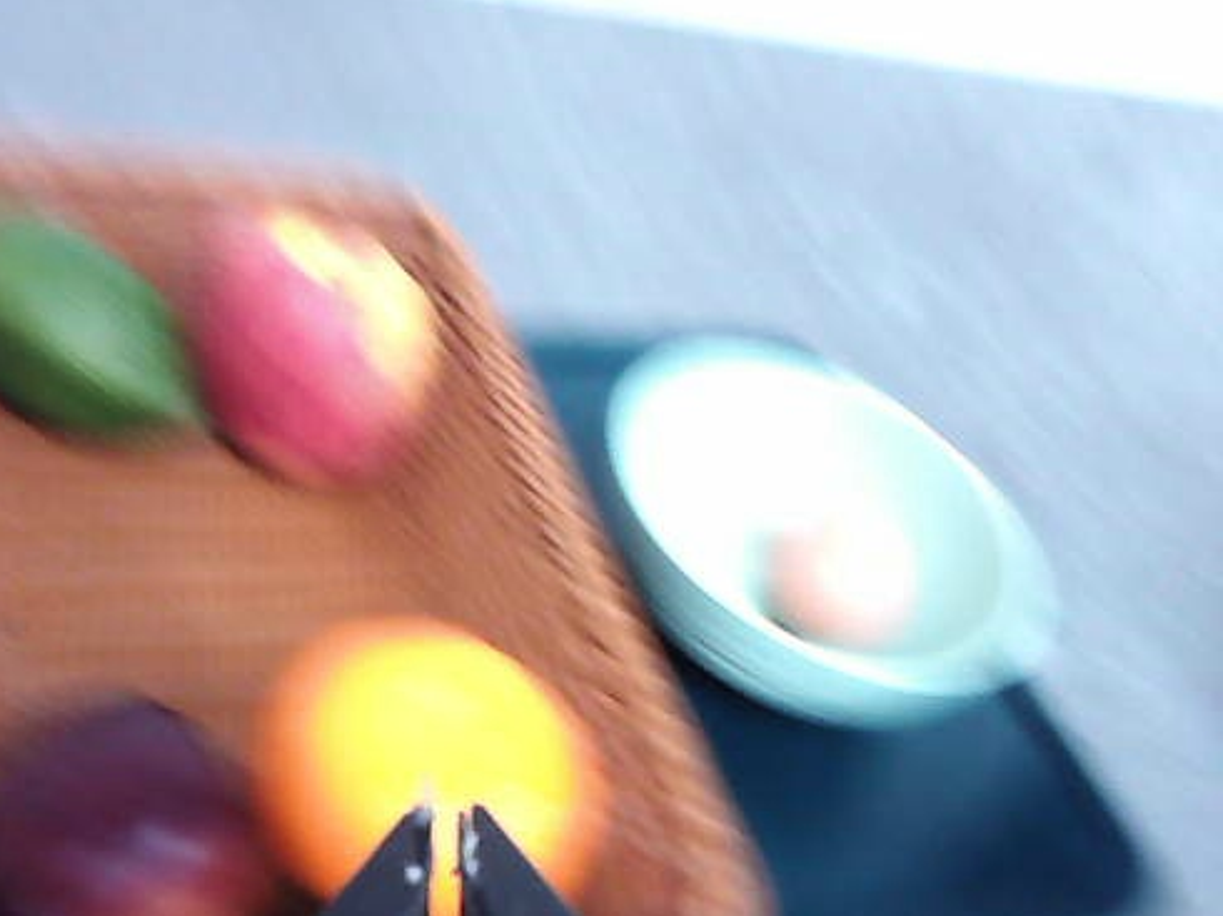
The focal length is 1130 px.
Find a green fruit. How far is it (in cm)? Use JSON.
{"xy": [56, 323], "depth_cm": 32.7}
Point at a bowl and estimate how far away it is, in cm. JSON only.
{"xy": [742, 435], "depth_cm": 42.4}
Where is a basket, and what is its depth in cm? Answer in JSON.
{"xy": [6, 570], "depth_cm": 32.5}
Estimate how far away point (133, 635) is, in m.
0.32
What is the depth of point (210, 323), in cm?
33.5
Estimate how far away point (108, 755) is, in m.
0.23
